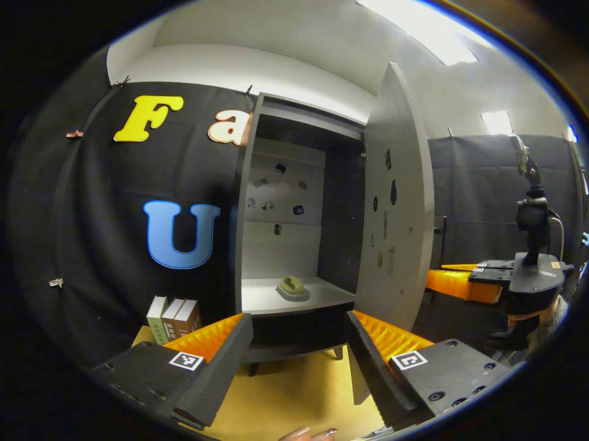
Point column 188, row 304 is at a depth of 52.2 cm.
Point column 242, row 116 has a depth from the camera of 87.4 cm.
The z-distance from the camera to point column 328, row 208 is 78.8 cm.
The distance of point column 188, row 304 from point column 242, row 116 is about 99.7 cm.
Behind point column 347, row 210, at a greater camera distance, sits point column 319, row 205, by 16.4 cm.
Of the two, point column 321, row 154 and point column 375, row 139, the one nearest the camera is point column 375, row 139.
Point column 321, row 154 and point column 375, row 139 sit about 38.8 cm from each other.
